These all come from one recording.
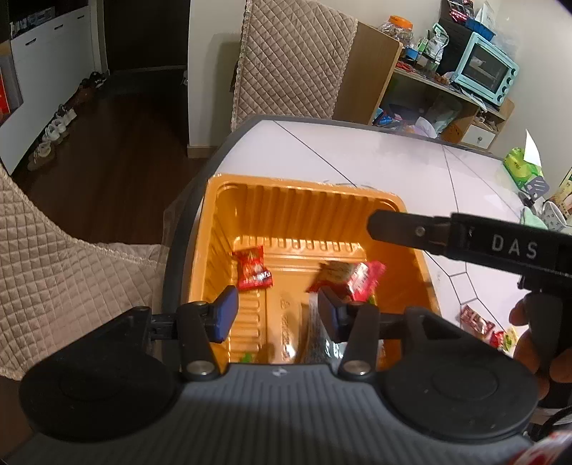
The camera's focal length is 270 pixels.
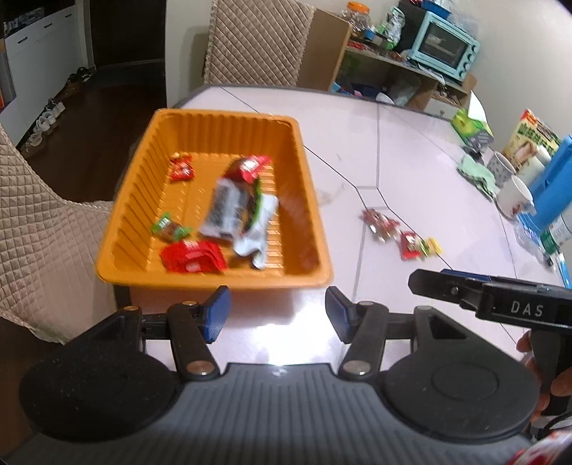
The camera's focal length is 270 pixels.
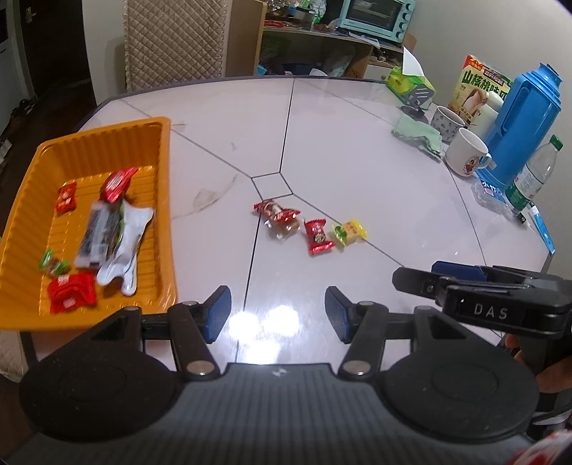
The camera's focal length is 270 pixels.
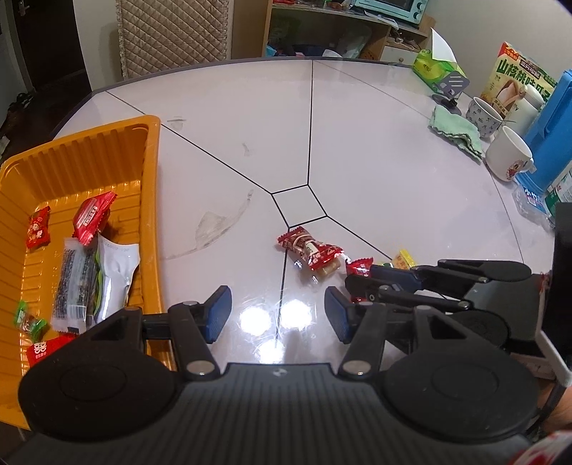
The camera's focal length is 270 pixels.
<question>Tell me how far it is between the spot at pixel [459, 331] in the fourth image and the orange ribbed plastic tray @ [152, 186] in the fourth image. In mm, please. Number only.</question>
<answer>205</answer>
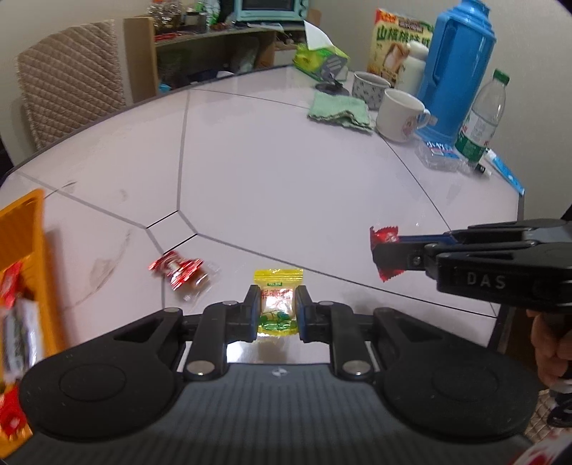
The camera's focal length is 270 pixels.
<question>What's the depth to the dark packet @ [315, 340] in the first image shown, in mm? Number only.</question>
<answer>216</answer>
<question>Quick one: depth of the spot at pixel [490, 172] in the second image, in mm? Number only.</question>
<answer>553</answer>
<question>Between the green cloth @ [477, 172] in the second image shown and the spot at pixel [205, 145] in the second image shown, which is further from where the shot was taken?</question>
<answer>green cloth @ [477, 172] in the second image shown</answer>
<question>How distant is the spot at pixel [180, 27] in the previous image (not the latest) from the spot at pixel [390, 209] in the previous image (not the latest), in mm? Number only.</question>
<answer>990</answer>
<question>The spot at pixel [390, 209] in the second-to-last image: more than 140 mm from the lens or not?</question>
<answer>Yes</answer>
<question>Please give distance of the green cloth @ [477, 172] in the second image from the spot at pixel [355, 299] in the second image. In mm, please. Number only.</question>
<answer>525</answer>
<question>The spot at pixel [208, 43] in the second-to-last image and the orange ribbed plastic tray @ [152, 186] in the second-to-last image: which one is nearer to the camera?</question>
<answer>orange ribbed plastic tray @ [152, 186] in the second-to-last image</answer>
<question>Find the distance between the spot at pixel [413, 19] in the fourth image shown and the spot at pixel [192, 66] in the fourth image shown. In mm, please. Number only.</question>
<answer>1222</answer>
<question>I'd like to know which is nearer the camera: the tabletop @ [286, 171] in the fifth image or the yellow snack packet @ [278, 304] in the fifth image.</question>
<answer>yellow snack packet</answer>
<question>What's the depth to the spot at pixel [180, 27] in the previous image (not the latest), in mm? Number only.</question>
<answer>743</answer>
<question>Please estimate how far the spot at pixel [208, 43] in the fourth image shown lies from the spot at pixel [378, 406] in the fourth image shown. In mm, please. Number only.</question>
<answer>1141</answer>
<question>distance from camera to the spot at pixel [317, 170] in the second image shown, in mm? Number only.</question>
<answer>425</answer>
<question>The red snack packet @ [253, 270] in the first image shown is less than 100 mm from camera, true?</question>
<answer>No</answer>
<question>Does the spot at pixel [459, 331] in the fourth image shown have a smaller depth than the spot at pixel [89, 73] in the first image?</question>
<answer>Yes</answer>
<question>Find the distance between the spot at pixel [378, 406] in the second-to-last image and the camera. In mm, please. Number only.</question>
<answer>46</answer>
